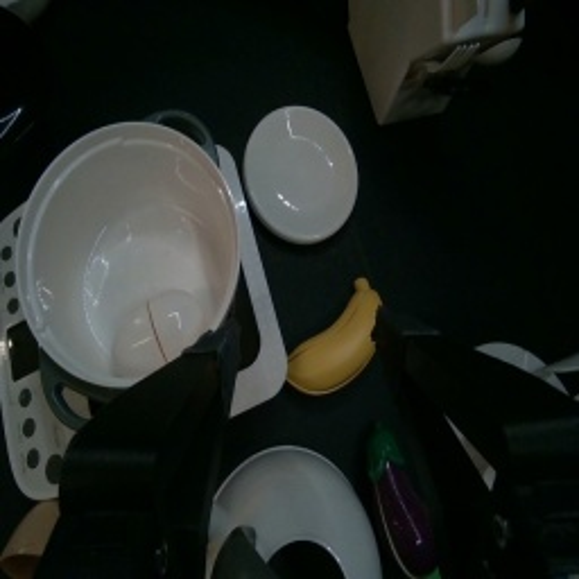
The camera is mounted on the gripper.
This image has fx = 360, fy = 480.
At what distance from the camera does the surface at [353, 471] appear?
~27.5 cm
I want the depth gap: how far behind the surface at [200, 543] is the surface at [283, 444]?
~17.3 cm
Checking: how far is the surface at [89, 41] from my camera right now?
~33.6 cm
